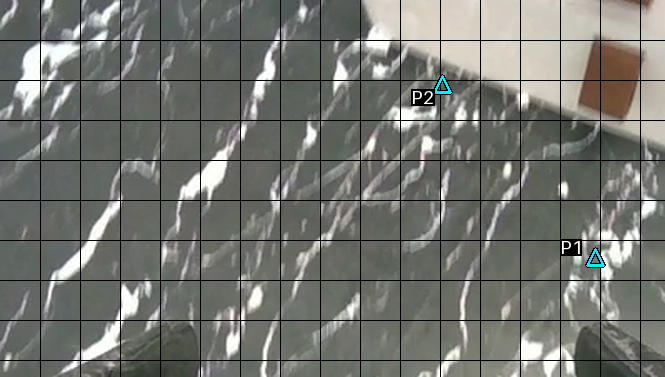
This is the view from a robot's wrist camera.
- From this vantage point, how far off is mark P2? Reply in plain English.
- Estimated at 34.9 cm.
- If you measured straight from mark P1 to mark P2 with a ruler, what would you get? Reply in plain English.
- It's about 11.2 cm.
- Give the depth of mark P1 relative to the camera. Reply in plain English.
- Its depth is about 29.7 cm.
